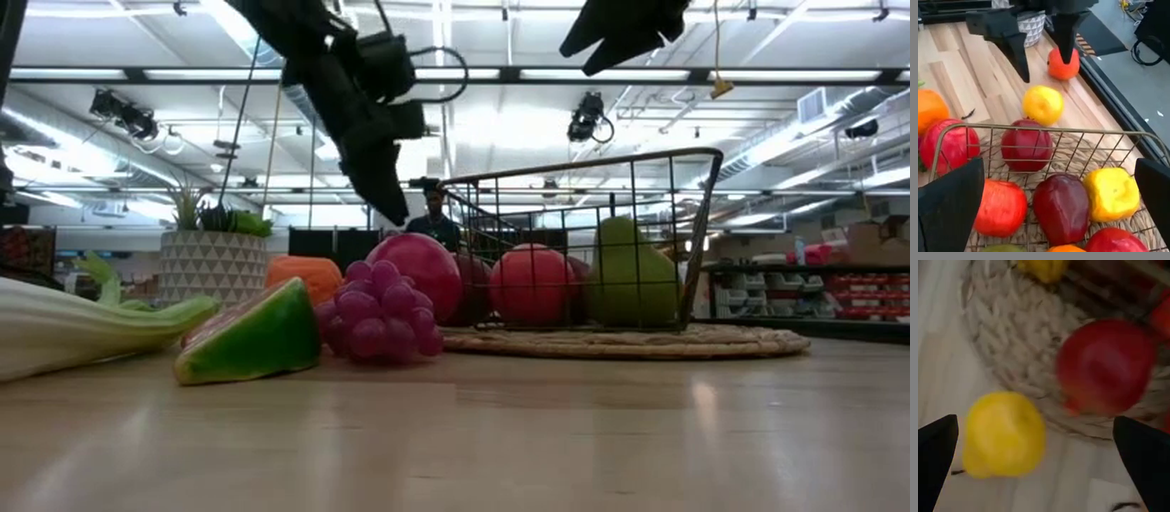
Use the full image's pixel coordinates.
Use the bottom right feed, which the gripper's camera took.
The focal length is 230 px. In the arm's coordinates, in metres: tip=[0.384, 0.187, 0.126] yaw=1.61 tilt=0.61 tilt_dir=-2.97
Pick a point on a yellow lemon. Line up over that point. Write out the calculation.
Yellow lemon: pixel (1003, 434)
Where the gripper would land: (1041, 436)
Offset right in the image ≈ -0.029 m
Offset up in the image ≈ 0.001 m
Image right, in the arm's axes = (cos(yaw), sin(yaw)) = (cos(1.61), sin(1.61)) = (-0.039, 0.999)
Image up, in the arm's axes = (-sin(yaw), cos(yaw)) = (-0.999, -0.039)
Move = offset right * image right + offset up * image up = -0.029 * (-0.039, 0.999) + 0.001 * (-0.999, -0.039) = (0.000, -0.029) m
Goal = tip + move = (0.384, 0.187) + (0.000, -0.029) = (0.384, 0.158) m
Length of the move = sqrt(0.000^2 + (-0.029)^2) = 0.029 m
Already lined up (within 0.02 m)? 0.029 >= 0.02, so no
